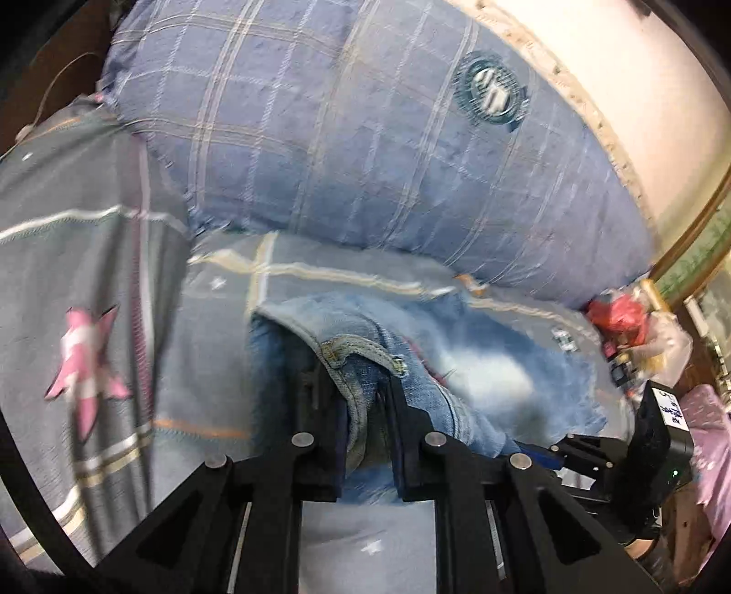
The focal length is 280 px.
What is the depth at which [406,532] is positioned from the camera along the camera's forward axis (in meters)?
0.196

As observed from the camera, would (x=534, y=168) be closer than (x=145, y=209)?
No

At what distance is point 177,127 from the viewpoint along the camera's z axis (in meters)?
0.231

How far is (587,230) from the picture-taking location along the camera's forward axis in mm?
526

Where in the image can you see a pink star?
(87,361)

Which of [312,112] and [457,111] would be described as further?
[457,111]

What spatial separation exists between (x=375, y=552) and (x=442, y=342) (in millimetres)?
246

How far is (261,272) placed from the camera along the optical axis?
1.050 ft

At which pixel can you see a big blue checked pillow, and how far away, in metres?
(366,137), 0.314 metres

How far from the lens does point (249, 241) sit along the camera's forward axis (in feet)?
1.104

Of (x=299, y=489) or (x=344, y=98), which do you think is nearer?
(x=299, y=489)

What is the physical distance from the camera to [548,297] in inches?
25.32

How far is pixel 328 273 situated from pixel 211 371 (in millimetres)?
195

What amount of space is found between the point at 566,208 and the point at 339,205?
0.499 metres

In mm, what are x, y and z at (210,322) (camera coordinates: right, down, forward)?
(-157, 10, 255)

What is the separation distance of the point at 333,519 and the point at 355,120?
1.417 feet

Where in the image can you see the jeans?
[366,361]

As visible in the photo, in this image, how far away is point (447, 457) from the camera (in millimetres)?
69

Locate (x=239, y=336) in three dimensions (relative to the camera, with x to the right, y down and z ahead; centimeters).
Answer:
(-12.5, 2.4, 25.9)

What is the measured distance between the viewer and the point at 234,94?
23.3 cm
